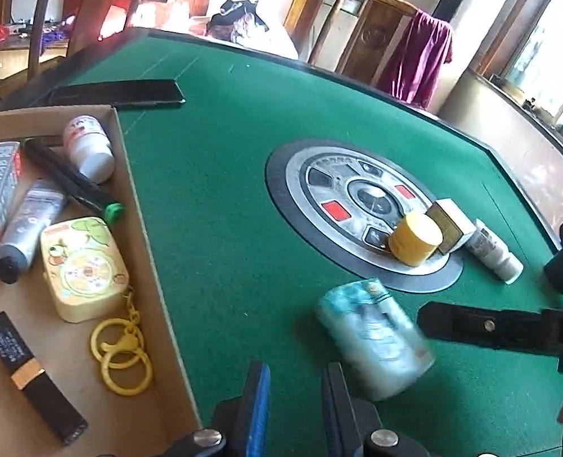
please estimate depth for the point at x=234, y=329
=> Its depth is about 20.0 centimetres.
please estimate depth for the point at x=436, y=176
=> Its depth is about 47.7 centimetres.
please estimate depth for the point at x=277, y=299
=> Its depth is about 22.7 centimetres.
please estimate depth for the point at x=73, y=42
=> Its depth is about 74.4 centimetres.
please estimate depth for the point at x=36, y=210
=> Its depth is about 18.5 centimetres.
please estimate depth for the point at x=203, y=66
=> Its depth is about 51.2 centimetres.
